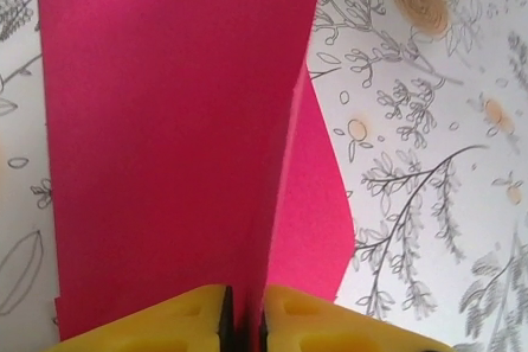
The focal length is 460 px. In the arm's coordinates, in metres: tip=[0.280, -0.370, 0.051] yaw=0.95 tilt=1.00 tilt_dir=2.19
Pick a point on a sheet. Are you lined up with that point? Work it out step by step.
Sheet: at (161, 112)
Where the gripper would land, going straight down: (243, 304)
Gap right in the picture ≈ -0.011 m
Gap up in the picture ≈ 0.057 m
Picture right, in the arm's axes = (cos(yaw), sin(yaw)) = (cos(0.95), sin(0.95)) = (0.582, 0.813)
Picture up, in the arm's axes = (-sin(yaw), cos(yaw)) = (-0.813, 0.582)
Move = gap right * picture right + gap up * picture up = -0.011 * (0.582, 0.813) + 0.057 * (-0.813, 0.582) = (-0.053, 0.024) m
New position = tip + move = (0.280, -0.370) + (-0.053, 0.024) = (0.227, -0.346) m
Length of the move = sqrt((-0.053)^2 + 0.024^2) = 0.058 m
Lined up (within 0.02 m)? 0.058 >= 0.02, so no
